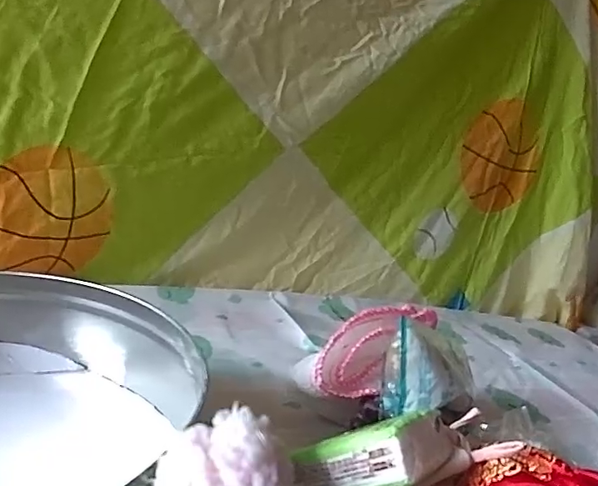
i need the depth for pixel column 171, row 348
Report lengths in inches. Round it.
Answer: roughly 10 inches
what is distance of pixel column 155, row 266 to the camera
Report lengths in inches. Round it.
Answer: roughly 21 inches
Relative to the camera, is pixel column 138, row 313 nearer than pixel column 200, row 48? (yes/no)
Answer: yes
Checking: how far is pixel column 55, row 26 from my camera right now in inches? Round it.
Answer: roughly 16 inches
